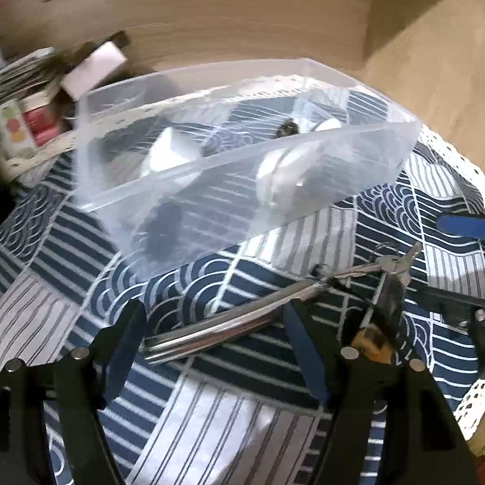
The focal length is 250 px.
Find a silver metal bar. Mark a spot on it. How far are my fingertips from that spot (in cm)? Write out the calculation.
Where the fingertips would meet: pixel (214, 304), depth: about 13.1 cm
Silver metal bar: pixel (175, 344), depth: about 11.3 cm
Forward = object depth - fingertip depth = 11.3 - 13.1 = -1.8 cm
Right of the fingertips: about -1.9 cm
Down from the fingertips: about 1.6 cm
Distance = sqrt(forward^2 + right^2 + down^2) = sqrt((-1.8)^2 + (-1.9)^2 + 1.6^2) = 3.1 cm
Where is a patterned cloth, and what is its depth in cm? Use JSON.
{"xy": [225, 425], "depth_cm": 9.6}
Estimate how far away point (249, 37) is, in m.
0.28
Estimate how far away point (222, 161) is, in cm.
9.8
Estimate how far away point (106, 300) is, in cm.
13.6
